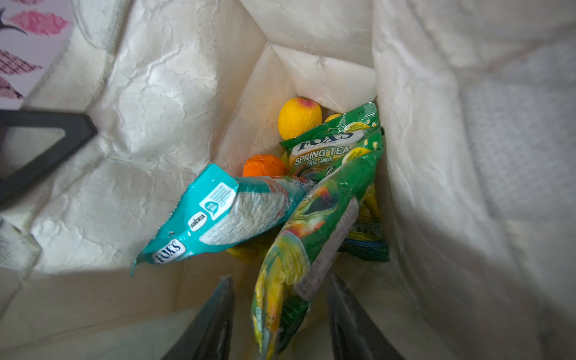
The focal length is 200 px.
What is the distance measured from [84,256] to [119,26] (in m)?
0.164

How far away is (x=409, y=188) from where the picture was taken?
0.322ft

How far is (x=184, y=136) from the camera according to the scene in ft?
0.644

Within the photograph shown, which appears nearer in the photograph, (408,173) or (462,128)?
(462,128)

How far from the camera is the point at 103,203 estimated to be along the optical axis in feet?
0.542

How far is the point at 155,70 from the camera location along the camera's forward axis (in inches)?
6.23

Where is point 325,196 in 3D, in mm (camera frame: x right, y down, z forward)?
(25, 13, 109)

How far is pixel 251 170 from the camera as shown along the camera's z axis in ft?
0.847

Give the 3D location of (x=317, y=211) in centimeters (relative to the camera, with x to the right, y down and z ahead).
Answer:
(1.9, 1.9, 10.2)

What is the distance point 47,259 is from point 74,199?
0.155ft

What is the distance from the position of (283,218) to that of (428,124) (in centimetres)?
13.5

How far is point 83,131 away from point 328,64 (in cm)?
21.7

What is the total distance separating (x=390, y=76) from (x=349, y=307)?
9.0 centimetres

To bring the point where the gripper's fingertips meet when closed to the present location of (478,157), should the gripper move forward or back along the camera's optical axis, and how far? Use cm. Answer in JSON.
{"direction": "back", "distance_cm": 3.4}

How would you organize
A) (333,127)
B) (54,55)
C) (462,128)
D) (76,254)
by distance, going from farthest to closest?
1. (333,127)
2. (76,254)
3. (54,55)
4. (462,128)

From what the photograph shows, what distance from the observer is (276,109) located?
0.965 ft

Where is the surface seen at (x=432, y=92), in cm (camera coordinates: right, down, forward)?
(5.3, -2.6, 7.0)

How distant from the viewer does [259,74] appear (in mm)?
245

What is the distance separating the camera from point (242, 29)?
0.622 ft

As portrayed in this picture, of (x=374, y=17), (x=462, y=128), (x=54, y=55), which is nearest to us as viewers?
(x=462, y=128)

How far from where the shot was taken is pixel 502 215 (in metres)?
0.061

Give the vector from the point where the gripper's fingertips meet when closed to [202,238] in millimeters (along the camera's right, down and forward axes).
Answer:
(-57, -3, 57)

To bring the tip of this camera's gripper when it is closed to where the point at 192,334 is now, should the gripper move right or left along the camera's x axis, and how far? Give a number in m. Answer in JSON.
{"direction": "left", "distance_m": 0.026}

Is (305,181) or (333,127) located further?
(333,127)

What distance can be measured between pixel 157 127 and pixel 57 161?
2.64 inches

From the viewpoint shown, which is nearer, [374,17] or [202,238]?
[374,17]

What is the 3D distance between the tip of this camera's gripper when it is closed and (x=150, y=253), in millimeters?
133
